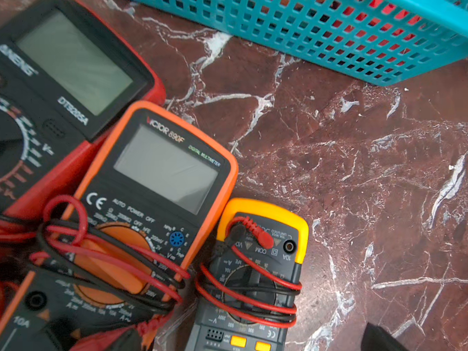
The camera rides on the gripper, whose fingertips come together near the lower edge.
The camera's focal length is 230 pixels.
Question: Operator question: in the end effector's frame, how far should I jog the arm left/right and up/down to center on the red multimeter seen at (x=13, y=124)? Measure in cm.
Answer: 14.1 left, then 6.6 up

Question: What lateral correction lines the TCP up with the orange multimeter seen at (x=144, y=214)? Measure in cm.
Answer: 6.6 left

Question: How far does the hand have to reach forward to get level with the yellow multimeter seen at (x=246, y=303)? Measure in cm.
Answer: 4.5

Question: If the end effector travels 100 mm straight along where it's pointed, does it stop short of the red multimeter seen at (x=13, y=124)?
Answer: No

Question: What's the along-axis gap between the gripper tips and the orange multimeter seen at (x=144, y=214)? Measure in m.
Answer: 0.062

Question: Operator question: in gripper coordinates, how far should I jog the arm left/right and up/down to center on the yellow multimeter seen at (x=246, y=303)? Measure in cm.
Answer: 0.5 left, then 3.3 down

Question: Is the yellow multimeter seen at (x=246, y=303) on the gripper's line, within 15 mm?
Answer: No

